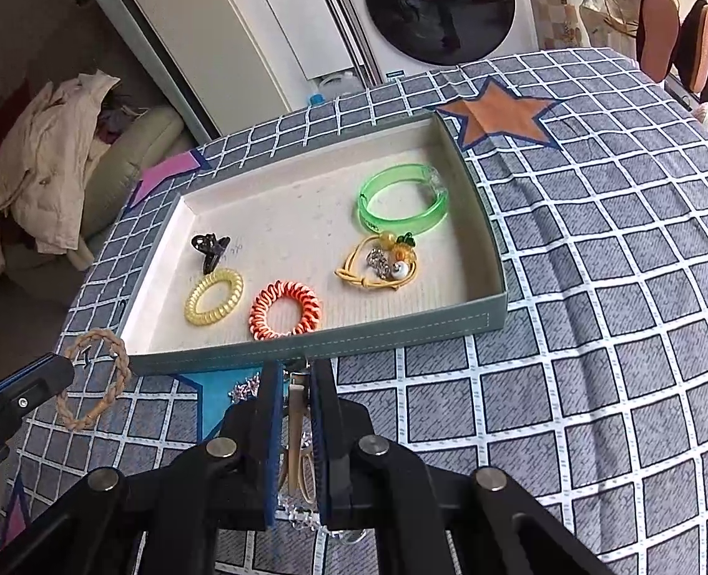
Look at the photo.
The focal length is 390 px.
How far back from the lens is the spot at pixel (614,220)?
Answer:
Roughly 23.5cm.
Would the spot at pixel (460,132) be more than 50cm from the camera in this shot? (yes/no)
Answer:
no
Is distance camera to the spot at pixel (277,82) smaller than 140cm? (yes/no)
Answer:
yes
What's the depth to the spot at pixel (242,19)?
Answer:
82.0cm or so.
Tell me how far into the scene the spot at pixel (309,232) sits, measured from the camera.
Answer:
Close to 32.0cm.
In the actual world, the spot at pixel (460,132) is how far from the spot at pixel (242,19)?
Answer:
The distance is about 83.6cm.
